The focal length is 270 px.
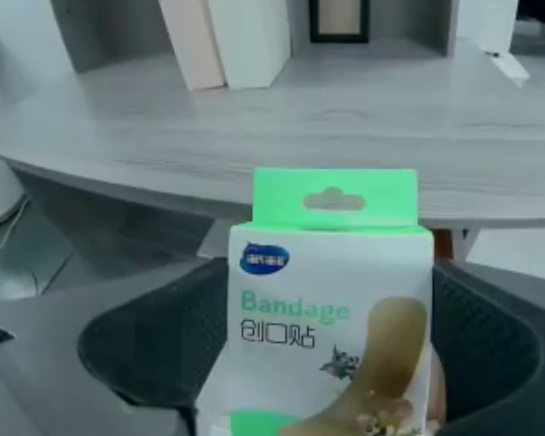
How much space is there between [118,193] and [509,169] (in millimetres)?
339

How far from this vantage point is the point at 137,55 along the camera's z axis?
2.009ft

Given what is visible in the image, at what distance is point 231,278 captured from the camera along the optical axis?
0.343ft

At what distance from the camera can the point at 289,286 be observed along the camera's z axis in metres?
0.10

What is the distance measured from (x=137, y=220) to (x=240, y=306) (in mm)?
851

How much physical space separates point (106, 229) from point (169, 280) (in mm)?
911

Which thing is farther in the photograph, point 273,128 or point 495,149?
point 273,128

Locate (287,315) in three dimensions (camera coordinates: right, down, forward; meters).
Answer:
(0.005, 0.034, 0.099)

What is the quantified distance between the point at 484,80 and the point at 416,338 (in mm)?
338

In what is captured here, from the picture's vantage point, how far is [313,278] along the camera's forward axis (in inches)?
3.80

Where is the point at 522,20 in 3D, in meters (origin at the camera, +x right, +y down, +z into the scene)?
(2.467, -1.803, 1.515)

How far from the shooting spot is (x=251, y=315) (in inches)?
4.03

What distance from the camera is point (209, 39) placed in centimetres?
30.7

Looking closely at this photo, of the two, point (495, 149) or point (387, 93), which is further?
point (387, 93)

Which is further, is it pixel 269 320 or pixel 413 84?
pixel 413 84

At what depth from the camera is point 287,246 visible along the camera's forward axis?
3.91 inches

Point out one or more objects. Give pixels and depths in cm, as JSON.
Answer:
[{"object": "green-and-white bandage box", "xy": [326, 295], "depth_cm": 9.5}]

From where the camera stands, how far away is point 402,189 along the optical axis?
0.10 meters
